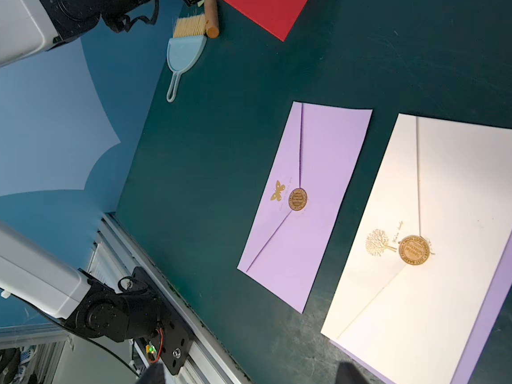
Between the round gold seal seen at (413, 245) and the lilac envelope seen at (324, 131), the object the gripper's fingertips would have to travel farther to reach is the lilac envelope.
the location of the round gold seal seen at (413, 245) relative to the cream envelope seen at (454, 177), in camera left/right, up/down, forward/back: 1.1 in to the left, 2.2 in down and 0.5 in forward
